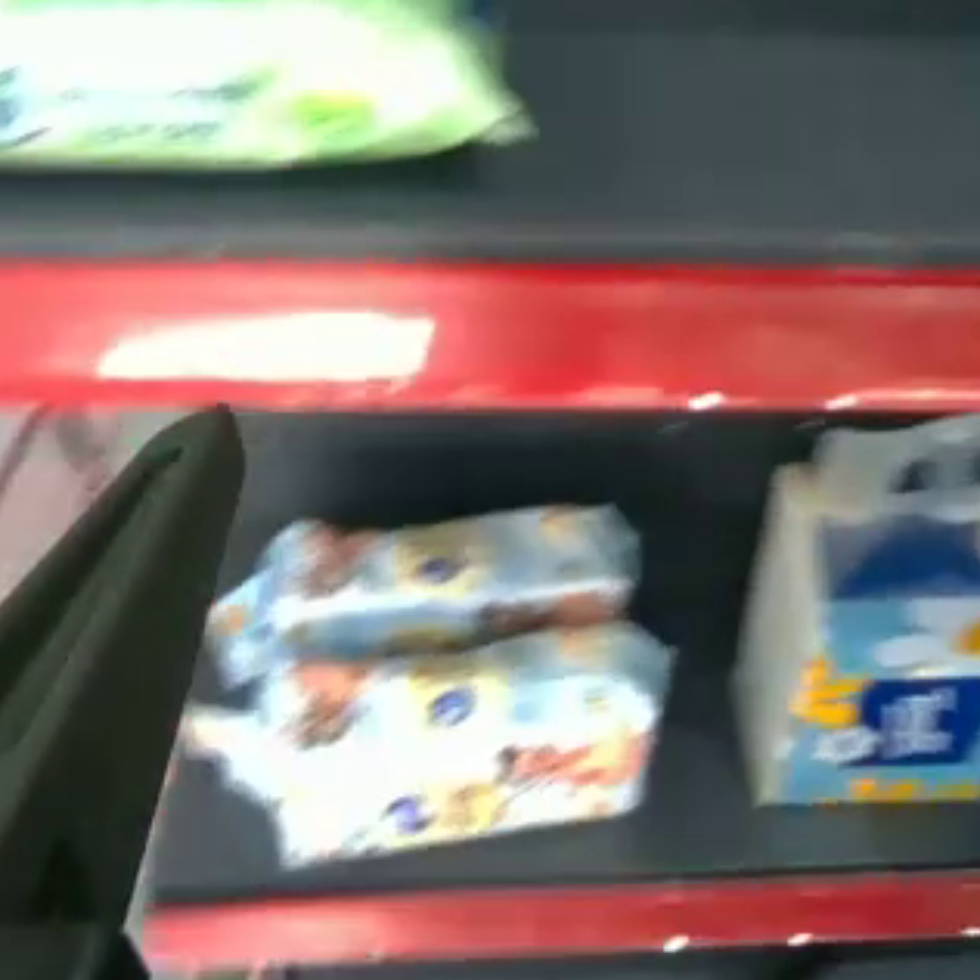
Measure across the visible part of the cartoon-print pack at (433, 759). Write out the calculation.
True size ≈ 10.1 cm
Opposite edges: (421, 658), (443, 840)
Apparent size = √((443 - 421)² + (840 - 658)²) = 183 px
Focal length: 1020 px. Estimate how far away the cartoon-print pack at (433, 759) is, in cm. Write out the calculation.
Depth = focal length · true size / apparent size = 1020 · 10.1 / 183 = 56.3 cm
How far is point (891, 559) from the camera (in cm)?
48.4
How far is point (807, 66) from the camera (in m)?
0.360
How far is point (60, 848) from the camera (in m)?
0.080
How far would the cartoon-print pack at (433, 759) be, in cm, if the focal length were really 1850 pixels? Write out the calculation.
Depth = focal length · true size / apparent size = 1850 · 10.1 / 183 = 102.1 cm
